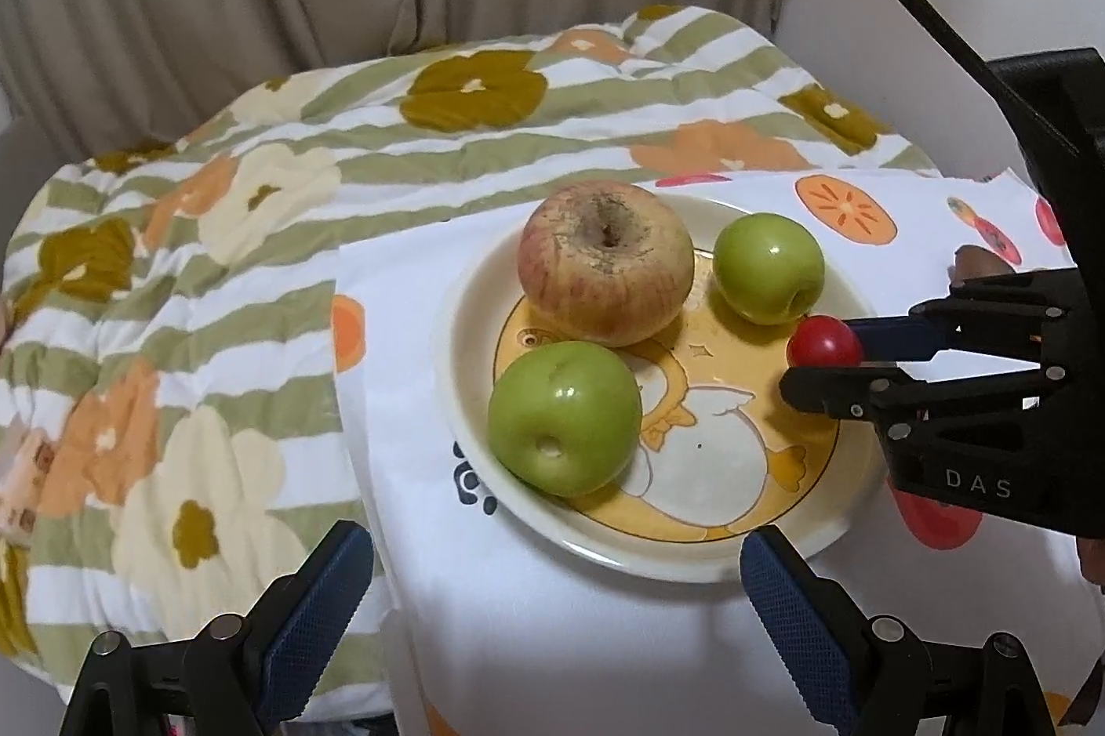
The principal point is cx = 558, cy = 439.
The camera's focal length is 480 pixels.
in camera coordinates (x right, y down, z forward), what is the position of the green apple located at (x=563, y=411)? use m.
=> (0.002, 0.006, 0.149)
